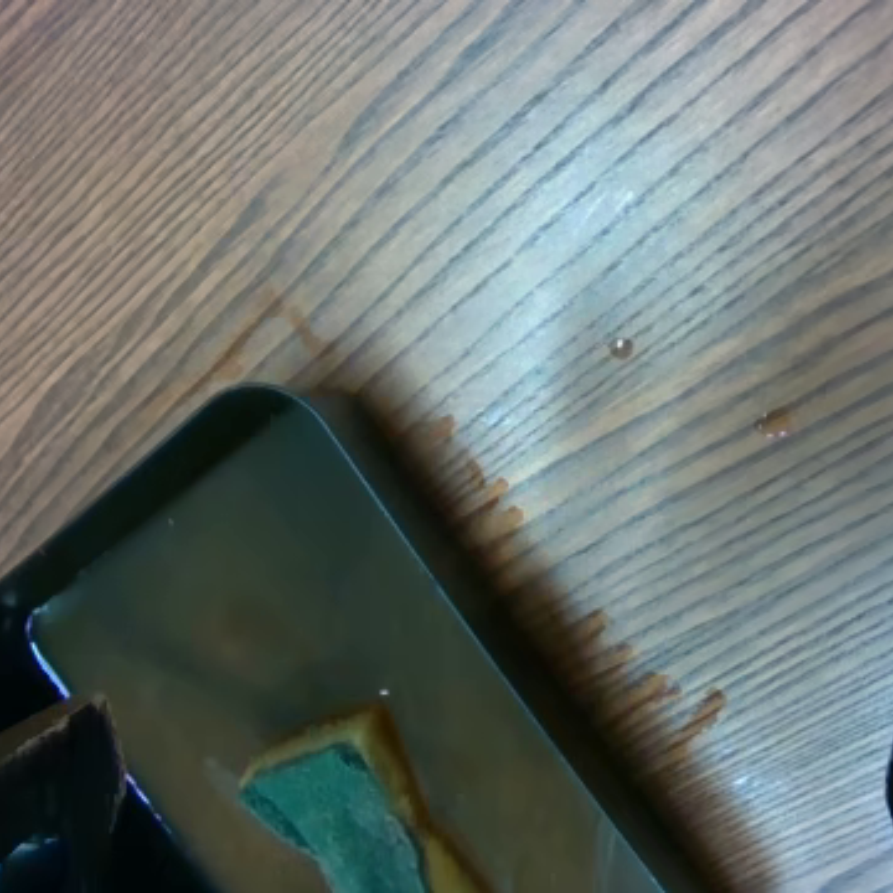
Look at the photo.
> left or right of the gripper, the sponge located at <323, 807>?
left
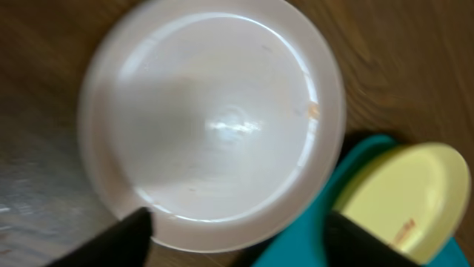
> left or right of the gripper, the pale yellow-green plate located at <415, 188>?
right
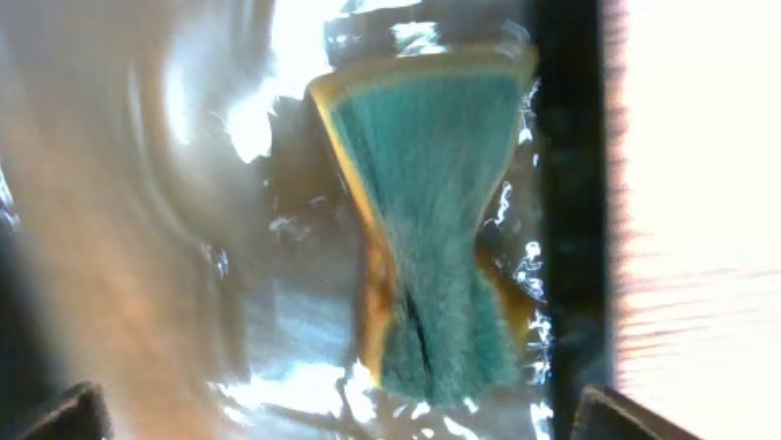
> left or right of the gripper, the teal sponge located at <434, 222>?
right
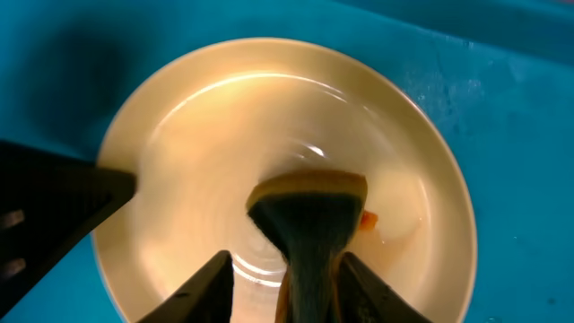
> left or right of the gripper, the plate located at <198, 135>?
left
